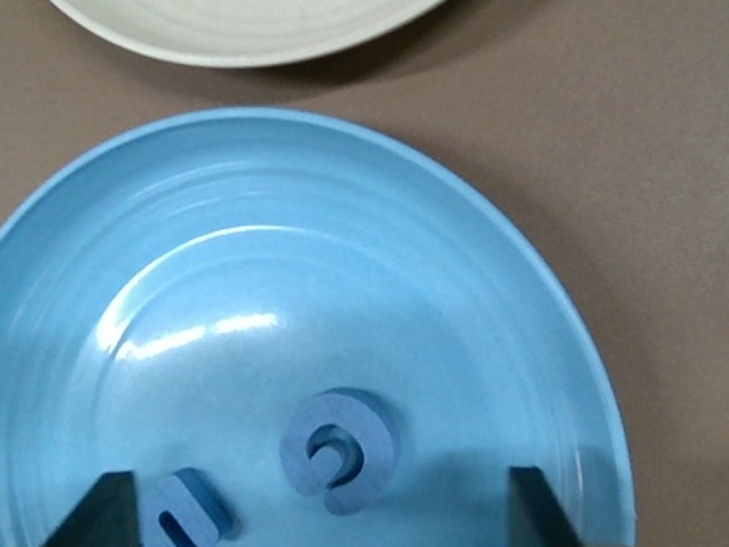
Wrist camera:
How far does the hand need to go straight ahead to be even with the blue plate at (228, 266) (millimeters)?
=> about 44 millimeters
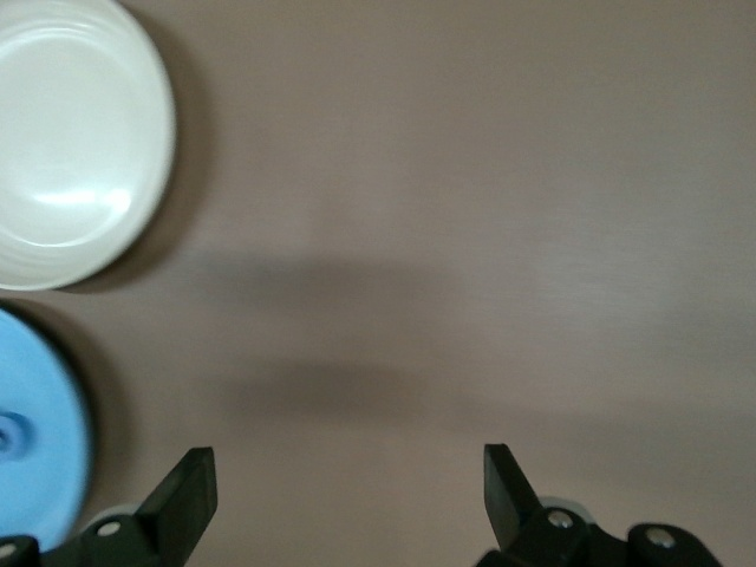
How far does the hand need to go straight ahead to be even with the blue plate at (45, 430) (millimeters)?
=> about 141 millimeters
